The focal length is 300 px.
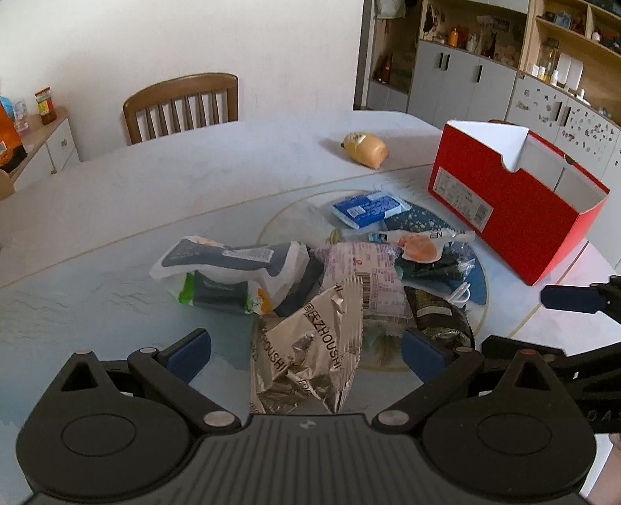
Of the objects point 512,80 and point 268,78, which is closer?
point 268,78

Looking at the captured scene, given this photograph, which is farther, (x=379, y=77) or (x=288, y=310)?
(x=379, y=77)

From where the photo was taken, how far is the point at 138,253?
0.284m

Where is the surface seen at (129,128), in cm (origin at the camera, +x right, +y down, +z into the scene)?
(-63.5, -44.3, 84.0)

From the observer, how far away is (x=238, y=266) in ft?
0.636

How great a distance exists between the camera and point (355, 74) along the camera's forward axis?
4.129 ft

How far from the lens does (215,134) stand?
0.516 meters

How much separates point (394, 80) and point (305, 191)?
9.172 feet

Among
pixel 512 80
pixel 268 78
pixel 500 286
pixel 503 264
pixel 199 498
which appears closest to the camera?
pixel 199 498

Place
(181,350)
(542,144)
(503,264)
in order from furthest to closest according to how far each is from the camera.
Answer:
(542,144), (503,264), (181,350)

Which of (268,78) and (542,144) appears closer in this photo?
(542,144)

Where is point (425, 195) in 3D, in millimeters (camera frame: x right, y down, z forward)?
(165, -82, 398)

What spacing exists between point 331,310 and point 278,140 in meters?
0.399

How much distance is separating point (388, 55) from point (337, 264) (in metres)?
3.172

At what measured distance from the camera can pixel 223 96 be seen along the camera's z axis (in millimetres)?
1041

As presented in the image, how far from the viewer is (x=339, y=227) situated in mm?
331

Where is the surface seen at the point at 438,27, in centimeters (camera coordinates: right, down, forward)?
(116.9, -205.2, 192.4)

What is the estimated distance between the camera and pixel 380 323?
20.3cm

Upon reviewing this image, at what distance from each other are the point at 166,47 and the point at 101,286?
1.032 m

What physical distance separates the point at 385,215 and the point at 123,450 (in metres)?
0.336

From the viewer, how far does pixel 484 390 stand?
0.260 ft

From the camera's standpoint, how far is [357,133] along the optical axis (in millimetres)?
428

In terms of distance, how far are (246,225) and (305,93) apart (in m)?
1.142
